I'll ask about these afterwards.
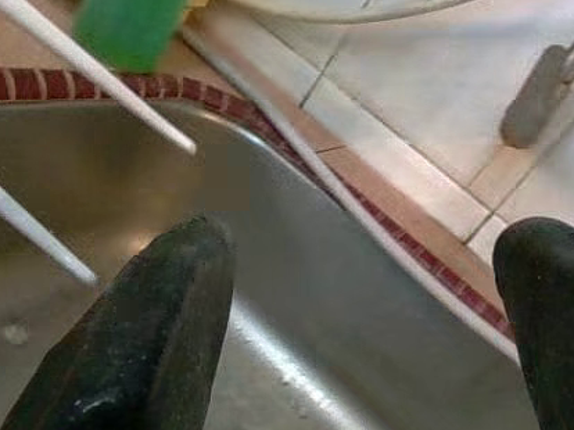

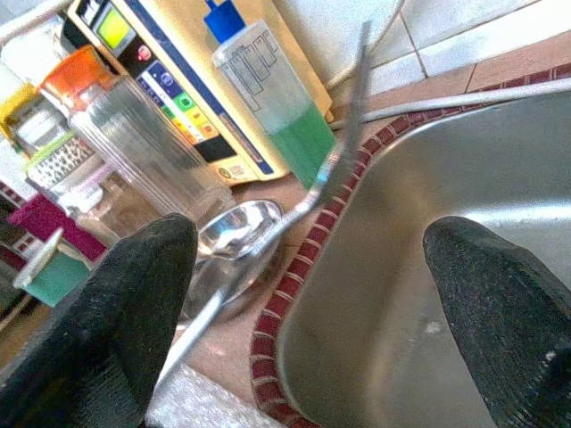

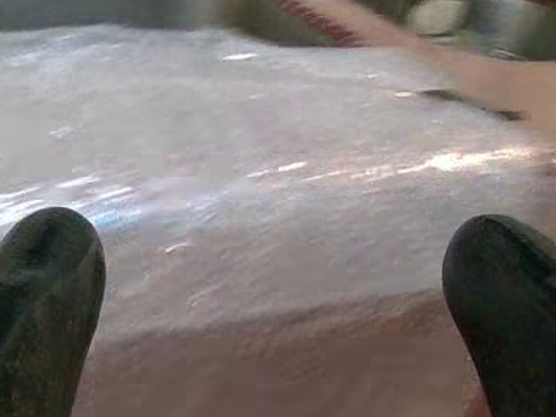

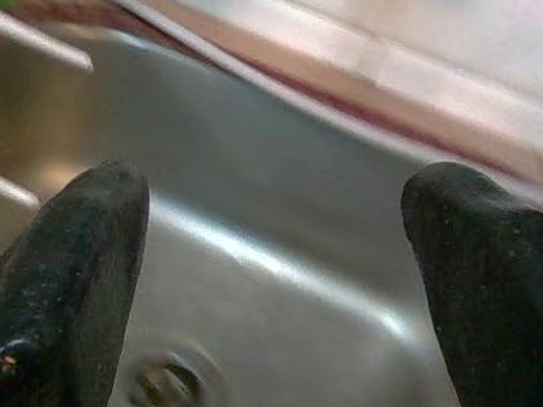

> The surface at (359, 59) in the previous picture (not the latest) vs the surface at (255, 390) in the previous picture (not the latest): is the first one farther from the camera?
Yes.
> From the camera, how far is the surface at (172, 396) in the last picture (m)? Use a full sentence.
The camera depth at the surface at (172, 396) in the last picture is 0.356 m.
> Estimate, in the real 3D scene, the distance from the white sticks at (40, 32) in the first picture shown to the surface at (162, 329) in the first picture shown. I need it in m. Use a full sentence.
distance from the white sticks at (40, 32) in the first picture shown to the surface at (162, 329) in the first picture shown is roughly 0.084 m
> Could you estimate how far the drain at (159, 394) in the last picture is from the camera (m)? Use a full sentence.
The photo places the drain at (159, 394) in the last picture at a depth of 0.354 m.
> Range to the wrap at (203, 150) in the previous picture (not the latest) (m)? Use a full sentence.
Seen from the camera, the wrap at (203, 150) in the previous picture (not the latest) lies at a depth of 0.262 m.
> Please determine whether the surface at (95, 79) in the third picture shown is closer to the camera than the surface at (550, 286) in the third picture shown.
No.
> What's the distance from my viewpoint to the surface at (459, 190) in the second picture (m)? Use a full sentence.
The depth of the surface at (459, 190) in the second picture is 0.400 m.
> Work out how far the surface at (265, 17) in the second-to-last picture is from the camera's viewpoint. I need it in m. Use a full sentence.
The range from the camera to the surface at (265, 17) in the second-to-last picture is 0.646 m.
